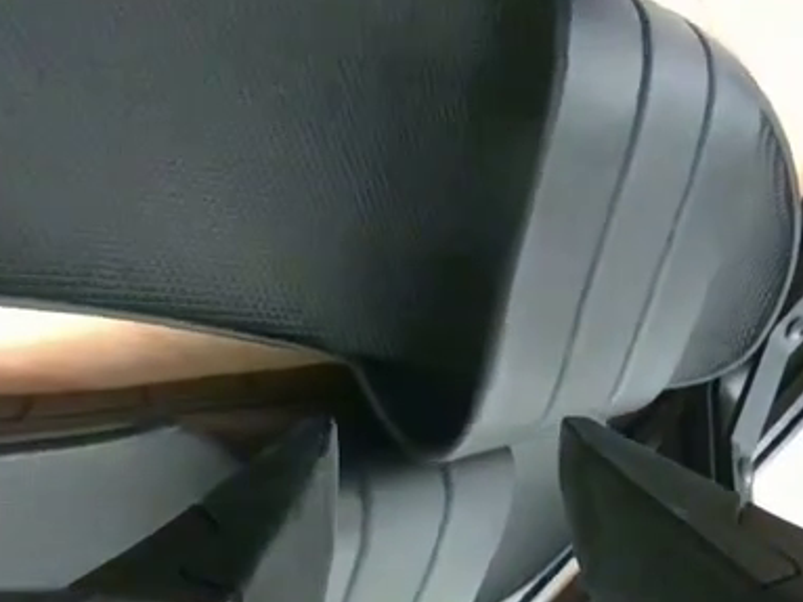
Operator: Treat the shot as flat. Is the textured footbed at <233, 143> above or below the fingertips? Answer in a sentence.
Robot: The textured footbed at <233, 143> appears above the fingertips in the shot.
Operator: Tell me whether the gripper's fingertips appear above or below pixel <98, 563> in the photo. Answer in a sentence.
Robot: The gripper's fingertips appear above pixel <98, 563> in the photo.
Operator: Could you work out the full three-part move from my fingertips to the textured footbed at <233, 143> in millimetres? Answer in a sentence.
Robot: To touch the textured footbed at <233, 143>, the robot must shift its gripper 45 millimetres to the left, 41 millimetres up and 49 millimetres forward.
